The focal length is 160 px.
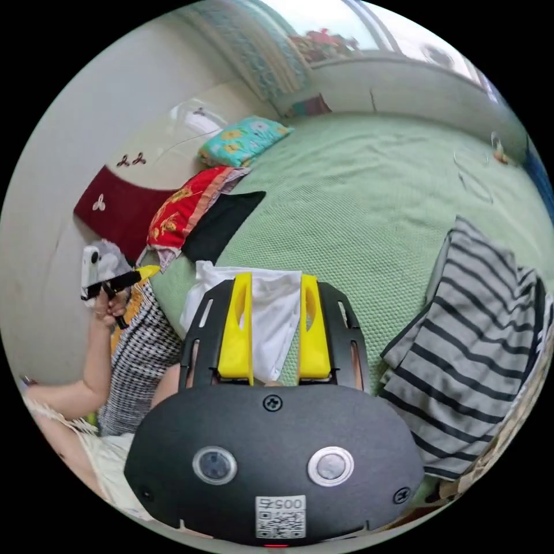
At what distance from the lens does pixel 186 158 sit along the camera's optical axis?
632 millimetres

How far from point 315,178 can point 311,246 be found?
0.768 ft

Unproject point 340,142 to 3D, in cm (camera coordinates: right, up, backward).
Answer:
(22.6, 50.2, -44.0)

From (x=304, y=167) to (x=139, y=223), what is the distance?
0.790m

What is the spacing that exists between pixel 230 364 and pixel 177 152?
3.306 ft

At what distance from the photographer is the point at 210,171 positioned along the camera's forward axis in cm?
59.2

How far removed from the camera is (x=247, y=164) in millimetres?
636

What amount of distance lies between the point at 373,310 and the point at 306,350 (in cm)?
18.4

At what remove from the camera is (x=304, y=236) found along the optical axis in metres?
0.308

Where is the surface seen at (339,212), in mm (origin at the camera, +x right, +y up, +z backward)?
(123, 138, -300)

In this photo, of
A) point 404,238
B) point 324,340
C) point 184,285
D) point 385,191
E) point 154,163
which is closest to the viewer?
point 324,340

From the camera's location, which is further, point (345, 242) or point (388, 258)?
point (345, 242)

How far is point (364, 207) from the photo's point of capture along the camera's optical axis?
0.279 meters

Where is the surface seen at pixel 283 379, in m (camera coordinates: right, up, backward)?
(0.006, -0.148, -0.214)

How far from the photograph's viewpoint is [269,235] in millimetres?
349

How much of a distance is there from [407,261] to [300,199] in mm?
275

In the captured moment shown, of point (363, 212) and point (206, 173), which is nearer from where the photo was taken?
point (363, 212)

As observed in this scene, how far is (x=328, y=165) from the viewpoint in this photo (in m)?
0.392

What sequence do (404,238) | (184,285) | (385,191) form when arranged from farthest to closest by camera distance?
(184,285) → (385,191) → (404,238)

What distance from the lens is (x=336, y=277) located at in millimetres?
249

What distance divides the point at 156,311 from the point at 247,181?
0.625 m

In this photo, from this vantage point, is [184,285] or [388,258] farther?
[184,285]

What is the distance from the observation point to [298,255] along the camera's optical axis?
0.298m
